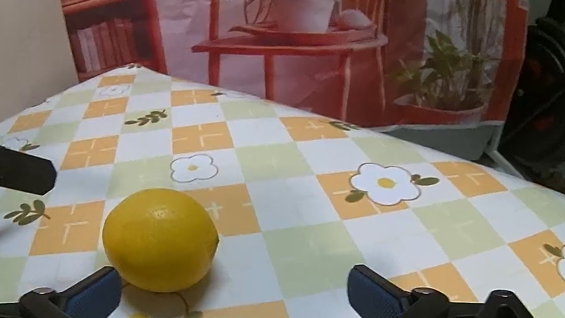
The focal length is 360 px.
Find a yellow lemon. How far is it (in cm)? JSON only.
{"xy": [160, 238], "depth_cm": 16.9}
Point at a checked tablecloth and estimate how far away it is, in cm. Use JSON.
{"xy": [299, 228], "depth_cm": 23.3}
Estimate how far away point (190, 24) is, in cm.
71.8
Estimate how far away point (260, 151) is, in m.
0.313
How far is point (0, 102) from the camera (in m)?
1.039
